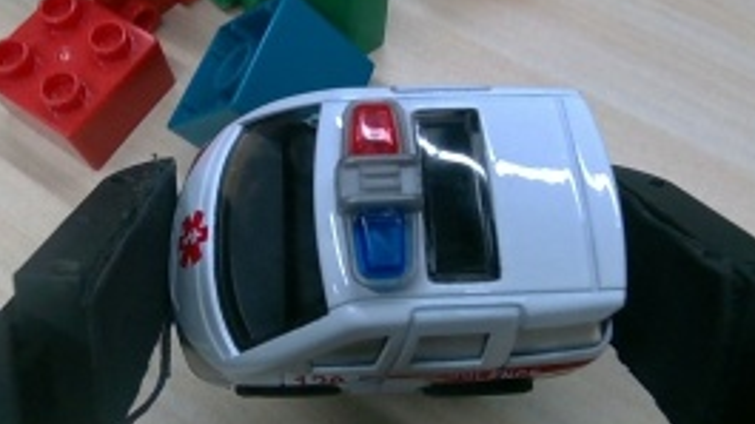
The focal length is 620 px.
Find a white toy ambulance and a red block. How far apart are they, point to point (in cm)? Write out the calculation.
White toy ambulance: pixel (397, 263), depth ≈ 6.8 cm
Red block: pixel (75, 72), depth ≈ 14.3 cm
Difference in the image plane ≈ 7.2 cm
Depth difference = 14.3 - 6.8 = 7.5 cm
Distance = √(difference in the image plane² + depth difference²) = √(7.2² + 7.5²) = 10.4 cm
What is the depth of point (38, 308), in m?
0.065
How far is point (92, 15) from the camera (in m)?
0.149
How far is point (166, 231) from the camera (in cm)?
8.8
